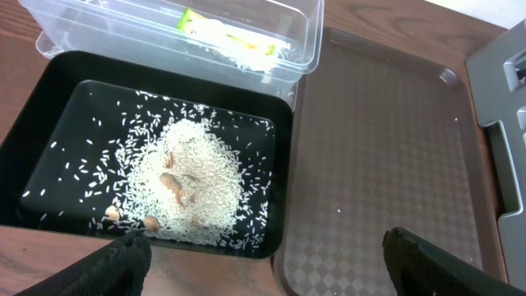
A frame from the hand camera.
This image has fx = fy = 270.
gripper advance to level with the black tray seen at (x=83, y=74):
247 mm.
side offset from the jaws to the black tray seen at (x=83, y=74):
Left: 214 mm.
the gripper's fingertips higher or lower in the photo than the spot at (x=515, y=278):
Higher.
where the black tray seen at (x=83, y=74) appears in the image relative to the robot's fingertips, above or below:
Above.
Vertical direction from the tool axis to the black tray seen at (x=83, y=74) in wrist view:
Up.
